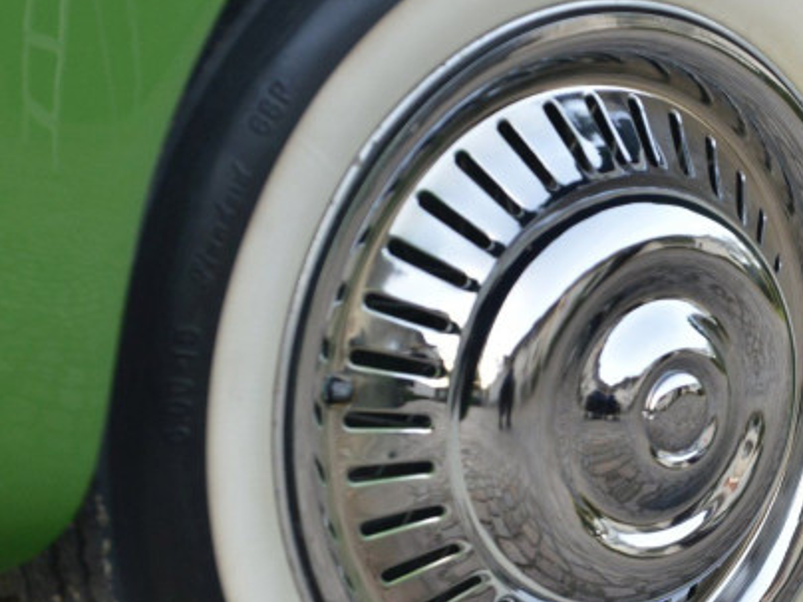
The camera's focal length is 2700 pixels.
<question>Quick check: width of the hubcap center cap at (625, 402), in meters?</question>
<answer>Looks like 0.215 meters.</answer>
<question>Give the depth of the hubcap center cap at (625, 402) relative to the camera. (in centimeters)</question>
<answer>About 138.0 centimeters from the camera.</answer>
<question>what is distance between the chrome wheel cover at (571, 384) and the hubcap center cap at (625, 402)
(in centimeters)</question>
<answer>They're about 3.3 centimeters apart.</answer>
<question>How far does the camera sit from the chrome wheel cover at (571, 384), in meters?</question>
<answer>Maybe 1.363 meters.</answer>
